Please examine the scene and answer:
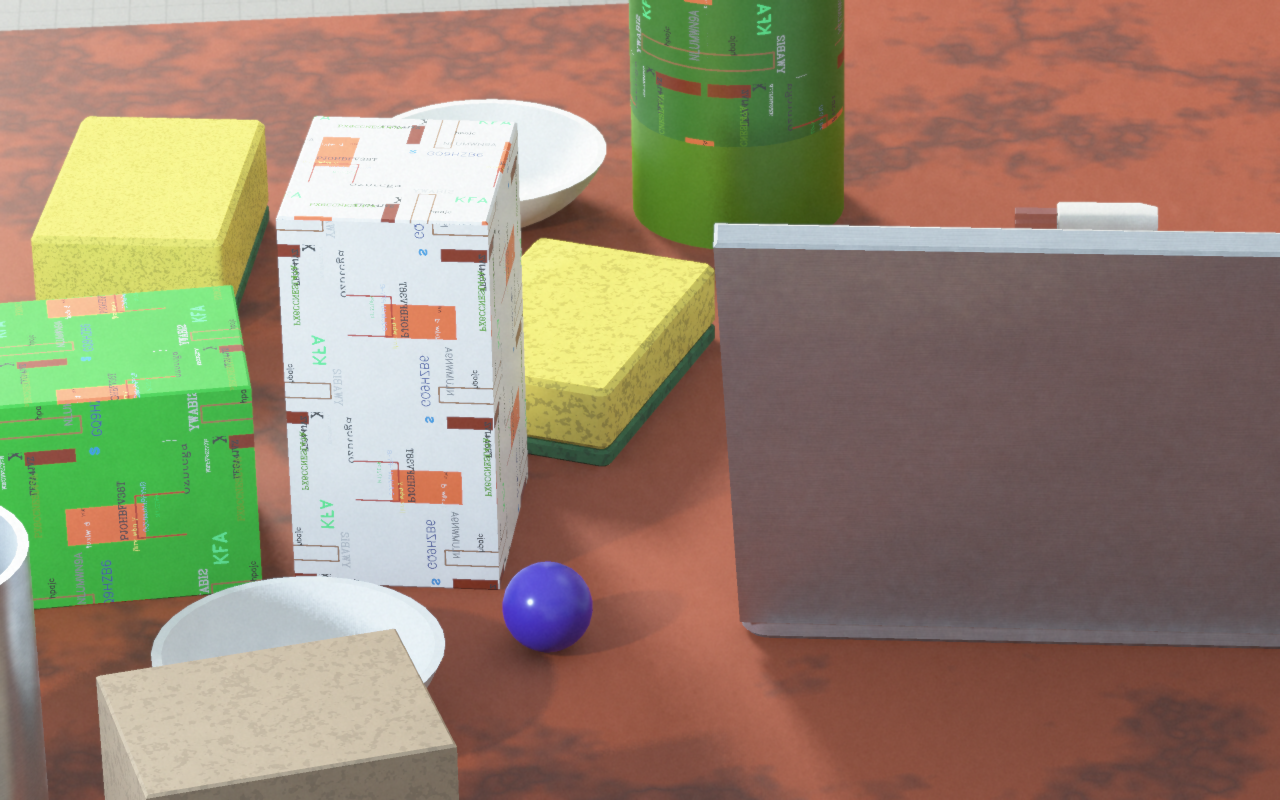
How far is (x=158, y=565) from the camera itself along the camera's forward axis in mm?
1675

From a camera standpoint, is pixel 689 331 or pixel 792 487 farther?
pixel 689 331

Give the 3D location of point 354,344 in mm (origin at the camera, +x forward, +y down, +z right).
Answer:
(1646, -17, -87)

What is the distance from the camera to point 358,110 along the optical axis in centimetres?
200.7

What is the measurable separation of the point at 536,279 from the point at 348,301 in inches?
7.16

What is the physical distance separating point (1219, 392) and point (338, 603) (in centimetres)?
28.7

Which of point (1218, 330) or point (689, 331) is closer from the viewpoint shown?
point (1218, 330)

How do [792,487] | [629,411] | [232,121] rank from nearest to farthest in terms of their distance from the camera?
[792,487], [629,411], [232,121]

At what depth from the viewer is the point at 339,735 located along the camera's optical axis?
4.842 ft

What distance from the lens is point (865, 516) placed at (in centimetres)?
159.1

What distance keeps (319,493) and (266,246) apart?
0.249 metres

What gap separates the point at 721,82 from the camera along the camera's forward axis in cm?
186.6

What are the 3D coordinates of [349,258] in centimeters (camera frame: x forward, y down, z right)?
(163.3, -4.3, -8.8)

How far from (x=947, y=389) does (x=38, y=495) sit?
0.303 metres

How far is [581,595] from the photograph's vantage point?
1.636m

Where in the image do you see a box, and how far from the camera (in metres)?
[404, 350], 1.646 metres

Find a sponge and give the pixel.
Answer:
(606, 343)

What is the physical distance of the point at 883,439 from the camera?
5.098 feet

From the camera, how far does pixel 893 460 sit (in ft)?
5.129
